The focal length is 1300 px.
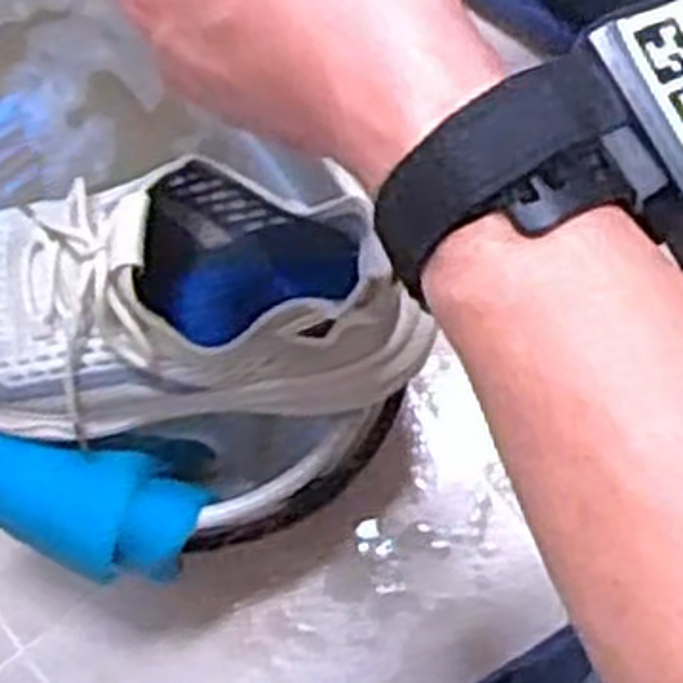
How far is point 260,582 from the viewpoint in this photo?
2.713 feet

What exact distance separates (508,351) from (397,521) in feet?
1.859

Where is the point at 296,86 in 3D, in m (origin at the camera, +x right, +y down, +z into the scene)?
(-0.011, -0.062, 0.322)

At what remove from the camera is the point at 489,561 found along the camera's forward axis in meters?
0.825

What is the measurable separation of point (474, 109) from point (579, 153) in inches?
1.00

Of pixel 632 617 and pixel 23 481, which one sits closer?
pixel 632 617

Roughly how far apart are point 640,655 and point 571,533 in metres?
0.029

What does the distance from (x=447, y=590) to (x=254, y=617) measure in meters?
0.124

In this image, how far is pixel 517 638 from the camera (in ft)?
2.634

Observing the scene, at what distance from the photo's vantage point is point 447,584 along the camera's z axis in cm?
82.2

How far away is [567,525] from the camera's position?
273 millimetres

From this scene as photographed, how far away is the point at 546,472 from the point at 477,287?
0.043 meters

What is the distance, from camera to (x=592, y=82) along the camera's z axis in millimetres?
295

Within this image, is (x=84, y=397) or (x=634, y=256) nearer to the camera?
(x=634, y=256)

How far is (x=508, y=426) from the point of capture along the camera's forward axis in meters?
0.286

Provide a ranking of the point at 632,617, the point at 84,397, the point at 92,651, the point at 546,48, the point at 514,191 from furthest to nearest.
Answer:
the point at 546,48, the point at 92,651, the point at 84,397, the point at 514,191, the point at 632,617

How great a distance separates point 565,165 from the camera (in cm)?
28.9

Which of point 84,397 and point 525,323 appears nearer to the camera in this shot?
point 525,323

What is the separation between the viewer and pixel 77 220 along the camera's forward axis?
0.616 meters

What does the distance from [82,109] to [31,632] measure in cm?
33.0

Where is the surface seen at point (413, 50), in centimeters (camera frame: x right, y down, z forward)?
(1.6, -6.6, 29.9)

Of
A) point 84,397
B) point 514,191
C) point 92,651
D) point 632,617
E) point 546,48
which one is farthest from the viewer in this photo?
point 546,48

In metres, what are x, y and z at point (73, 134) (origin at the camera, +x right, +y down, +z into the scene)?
(-0.165, -0.127, 0.812)
